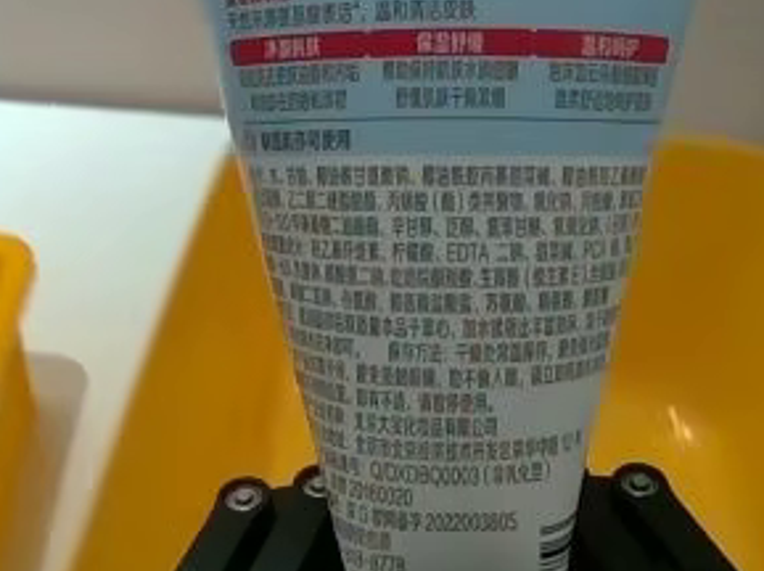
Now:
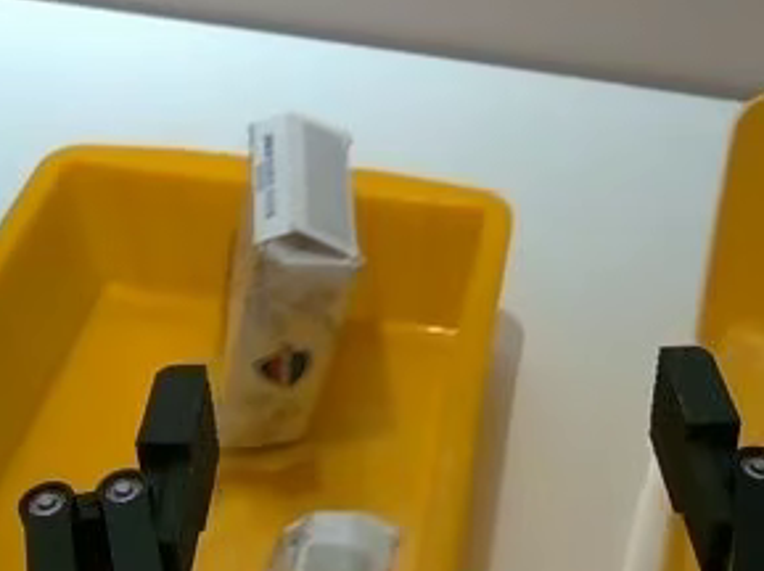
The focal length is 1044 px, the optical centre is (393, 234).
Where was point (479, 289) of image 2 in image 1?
out of view
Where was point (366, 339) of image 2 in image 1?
out of view
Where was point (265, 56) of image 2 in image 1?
out of view
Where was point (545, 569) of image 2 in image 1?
out of view
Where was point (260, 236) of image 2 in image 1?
out of view
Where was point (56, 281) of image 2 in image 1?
out of view
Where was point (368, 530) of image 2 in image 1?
out of view
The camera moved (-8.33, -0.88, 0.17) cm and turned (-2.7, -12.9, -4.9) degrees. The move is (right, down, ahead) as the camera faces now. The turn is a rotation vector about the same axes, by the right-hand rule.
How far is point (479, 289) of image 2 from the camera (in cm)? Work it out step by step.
Match in image 1: out of view, so can't triangulate
Depth ≈ 35.1 cm
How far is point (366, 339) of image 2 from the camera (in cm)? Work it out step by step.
Match in image 1: out of view, so can't triangulate
Depth ≈ 42.2 cm
